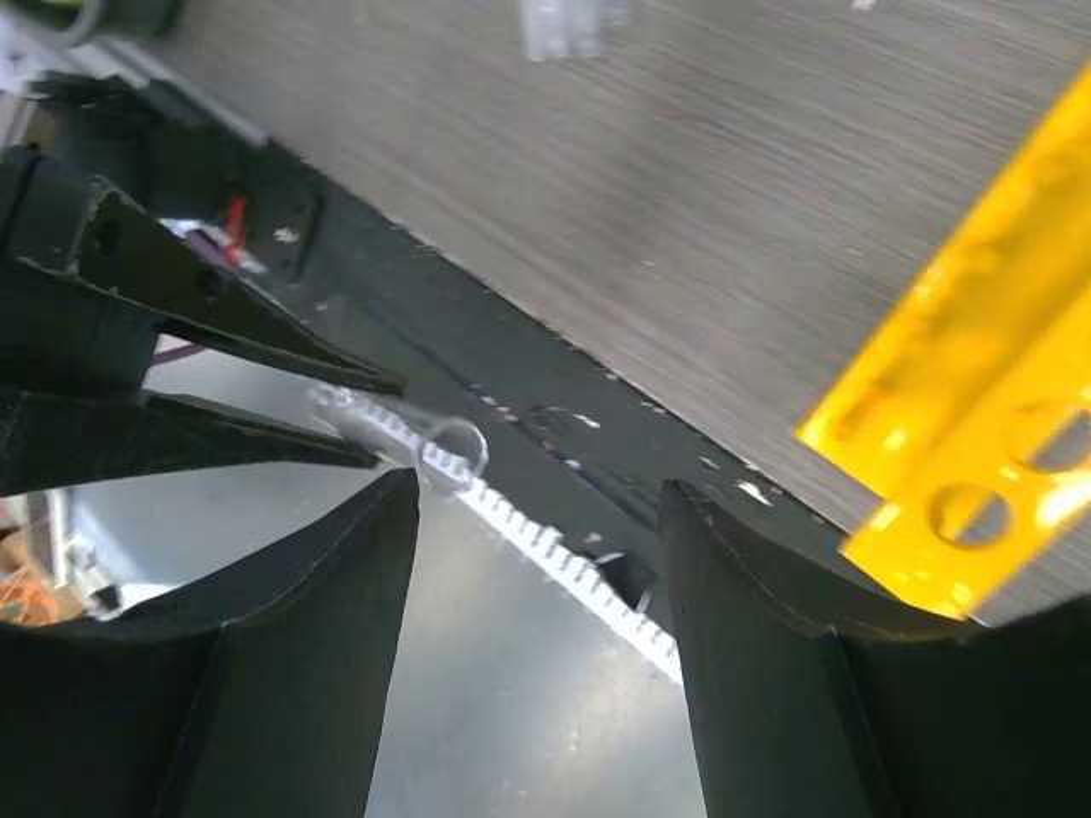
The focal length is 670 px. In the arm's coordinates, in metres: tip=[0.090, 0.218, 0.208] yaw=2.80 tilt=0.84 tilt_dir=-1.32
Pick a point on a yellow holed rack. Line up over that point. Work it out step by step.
Yellow holed rack: at (972, 375)
Going straight down, the gripper lands at: (763, 377)
Error right in the picture ≈ 0.083 m
Error up in the picture ≈ 0.011 m
Picture right, in the arm's axes = (cos(yaw), sin(yaw)) = (cos(2.80), sin(2.80)) = (-0.942, 0.335)
Picture up, in the arm's axes = (-sin(yaw), cos(yaw)) = (-0.335, -0.942)
Move = error right × picture right + error up × picture up = 0.083 × (-0.942, 0.335) + 0.011 × (-0.335, -0.942) = (-0.082, 0.017) m
New position = tip + move = (0.090, 0.218) + (-0.082, 0.017) = (0.008, 0.235) m
Distance to move = √((-0.082)² + 0.017²) = 0.084 m
Lined up before moving (within 0.02 m)? 0.084 ≥ 0.02, so no
